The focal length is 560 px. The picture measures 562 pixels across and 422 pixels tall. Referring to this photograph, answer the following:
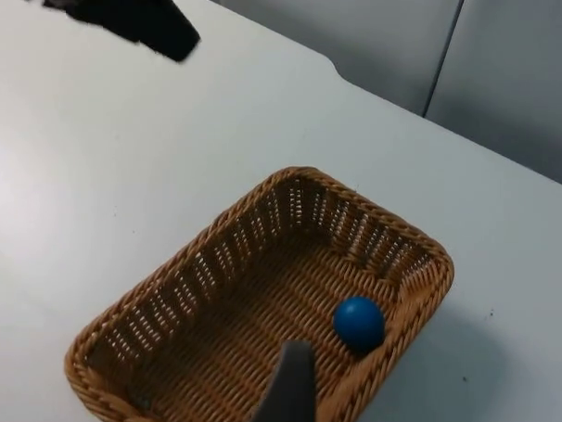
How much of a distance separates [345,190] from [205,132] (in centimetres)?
22.7

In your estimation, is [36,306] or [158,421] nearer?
[158,421]

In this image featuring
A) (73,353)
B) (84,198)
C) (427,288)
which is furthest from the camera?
(84,198)

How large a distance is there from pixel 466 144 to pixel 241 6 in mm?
450

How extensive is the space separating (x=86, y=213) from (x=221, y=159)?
16.5 centimetres

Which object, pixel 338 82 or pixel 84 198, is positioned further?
pixel 338 82

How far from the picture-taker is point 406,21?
0.759 m

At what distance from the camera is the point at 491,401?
486 millimetres

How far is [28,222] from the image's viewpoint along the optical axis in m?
0.582

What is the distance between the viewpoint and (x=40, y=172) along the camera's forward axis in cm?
63.1

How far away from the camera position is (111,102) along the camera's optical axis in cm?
72.2

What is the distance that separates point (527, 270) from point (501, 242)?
0.132 ft

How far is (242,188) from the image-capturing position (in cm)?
63.7

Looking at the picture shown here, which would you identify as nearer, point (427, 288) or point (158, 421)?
point (158, 421)

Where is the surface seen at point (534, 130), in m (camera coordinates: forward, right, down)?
(0.734, 0.324, -0.103)

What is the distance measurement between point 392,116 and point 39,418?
1.757 feet

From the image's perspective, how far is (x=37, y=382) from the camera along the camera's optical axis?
468mm

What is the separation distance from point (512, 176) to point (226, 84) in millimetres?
381

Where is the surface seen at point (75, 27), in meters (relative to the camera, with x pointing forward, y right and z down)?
(0.828, -0.295, -0.264)

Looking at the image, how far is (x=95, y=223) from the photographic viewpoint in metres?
0.587

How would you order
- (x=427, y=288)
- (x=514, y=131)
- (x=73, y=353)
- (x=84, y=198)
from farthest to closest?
(x=514, y=131)
(x=84, y=198)
(x=427, y=288)
(x=73, y=353)

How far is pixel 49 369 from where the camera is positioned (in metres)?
0.477

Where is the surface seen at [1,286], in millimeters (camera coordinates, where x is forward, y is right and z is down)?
(529, -260, 70)
